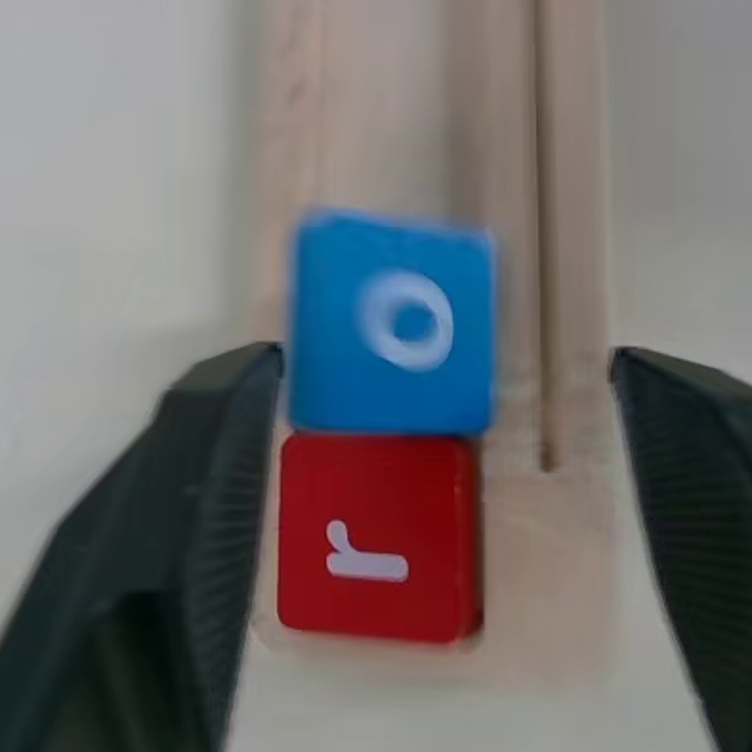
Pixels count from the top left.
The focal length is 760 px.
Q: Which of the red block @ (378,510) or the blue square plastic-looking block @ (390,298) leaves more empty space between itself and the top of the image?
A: the red block
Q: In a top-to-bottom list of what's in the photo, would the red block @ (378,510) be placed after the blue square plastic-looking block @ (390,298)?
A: yes
